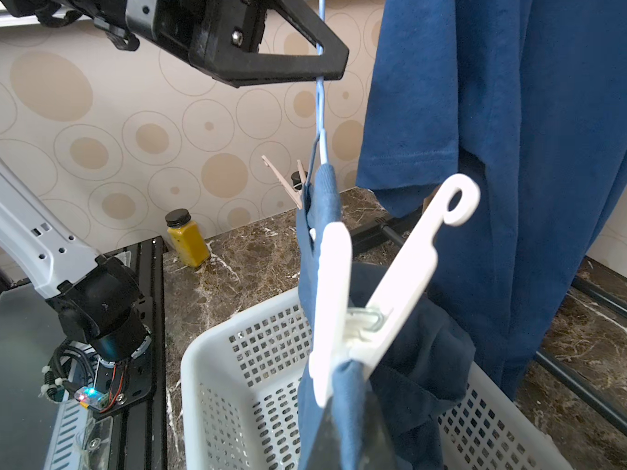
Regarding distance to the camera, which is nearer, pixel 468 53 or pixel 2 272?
pixel 468 53

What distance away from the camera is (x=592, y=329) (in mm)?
406

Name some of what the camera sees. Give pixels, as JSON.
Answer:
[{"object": "white pin", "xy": [335, 294]}, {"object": "tan pin", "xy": [282, 180]}]

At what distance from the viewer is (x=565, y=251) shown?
33.4 cm

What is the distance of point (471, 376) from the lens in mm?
290

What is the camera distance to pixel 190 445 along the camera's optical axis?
285mm

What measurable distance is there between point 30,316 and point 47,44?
0.440 m

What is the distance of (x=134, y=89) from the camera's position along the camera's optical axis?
0.633 metres

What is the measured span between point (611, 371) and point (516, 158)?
34.2 cm

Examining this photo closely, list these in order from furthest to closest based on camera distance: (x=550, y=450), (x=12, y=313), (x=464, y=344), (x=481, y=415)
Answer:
1. (x=12, y=313)
2. (x=464, y=344)
3. (x=481, y=415)
4. (x=550, y=450)

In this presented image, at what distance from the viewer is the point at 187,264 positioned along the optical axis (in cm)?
67.9

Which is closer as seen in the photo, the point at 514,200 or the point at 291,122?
the point at 514,200

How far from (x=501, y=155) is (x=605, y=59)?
0.148m

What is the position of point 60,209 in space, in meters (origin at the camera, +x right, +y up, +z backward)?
(-0.496, 0.047, -0.687)

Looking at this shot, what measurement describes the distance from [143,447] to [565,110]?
58.1 centimetres

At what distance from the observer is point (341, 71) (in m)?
0.196

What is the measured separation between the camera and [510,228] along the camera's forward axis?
26.3 cm

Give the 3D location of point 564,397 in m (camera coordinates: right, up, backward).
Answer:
(0.310, -0.188, -0.347)
